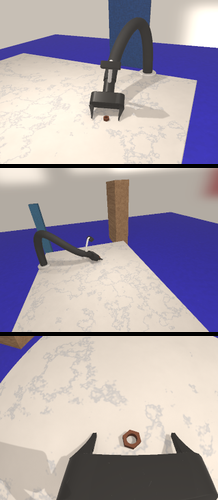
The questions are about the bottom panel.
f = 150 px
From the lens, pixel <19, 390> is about 21.1 cm away.
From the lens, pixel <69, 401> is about 19.9 cm away.
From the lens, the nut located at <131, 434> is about 16.9 cm away.
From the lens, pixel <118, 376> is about 21.1 cm away.
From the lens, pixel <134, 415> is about 18.5 cm away.
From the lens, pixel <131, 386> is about 20.3 cm away.
